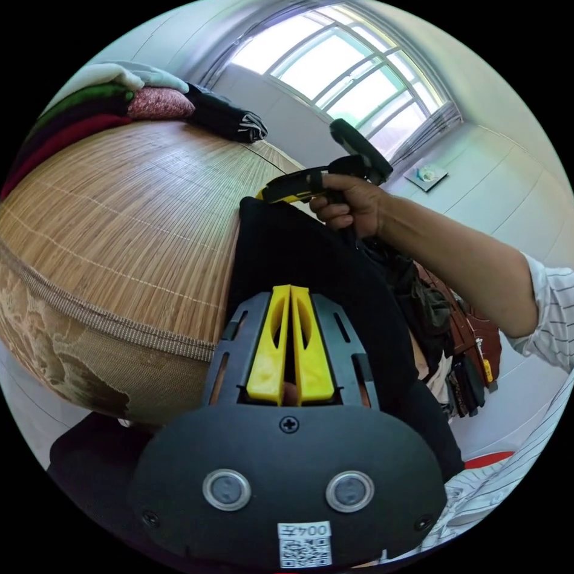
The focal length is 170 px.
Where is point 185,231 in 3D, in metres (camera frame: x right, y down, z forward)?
(-0.137, -0.076, 0.200)

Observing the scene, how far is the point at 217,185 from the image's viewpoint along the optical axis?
0.32 metres

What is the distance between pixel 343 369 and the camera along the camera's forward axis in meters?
0.07

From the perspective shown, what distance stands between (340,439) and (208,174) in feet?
1.52

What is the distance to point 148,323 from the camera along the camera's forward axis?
11.8cm

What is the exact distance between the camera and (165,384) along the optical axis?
119mm

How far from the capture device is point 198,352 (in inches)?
5.30

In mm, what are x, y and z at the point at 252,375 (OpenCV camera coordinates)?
(-15, 38, 66)

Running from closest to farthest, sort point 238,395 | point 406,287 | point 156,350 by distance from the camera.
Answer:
point 238,395, point 156,350, point 406,287

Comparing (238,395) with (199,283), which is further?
(199,283)

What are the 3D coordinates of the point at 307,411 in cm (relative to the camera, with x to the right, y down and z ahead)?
(0.7, 4.2, 4.8)

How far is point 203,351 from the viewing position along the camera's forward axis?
0.452ft

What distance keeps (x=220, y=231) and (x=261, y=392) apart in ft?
0.80

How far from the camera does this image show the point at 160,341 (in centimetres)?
11.7

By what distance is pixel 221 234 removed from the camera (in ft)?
0.80

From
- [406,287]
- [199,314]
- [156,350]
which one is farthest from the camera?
[406,287]

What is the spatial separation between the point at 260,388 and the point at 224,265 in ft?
0.60

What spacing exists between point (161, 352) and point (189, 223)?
7.03 inches

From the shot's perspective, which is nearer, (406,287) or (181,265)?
(181,265)

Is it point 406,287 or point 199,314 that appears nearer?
point 199,314

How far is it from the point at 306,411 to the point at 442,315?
1.12 m

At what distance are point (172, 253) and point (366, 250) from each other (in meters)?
0.91

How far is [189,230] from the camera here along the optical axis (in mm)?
205
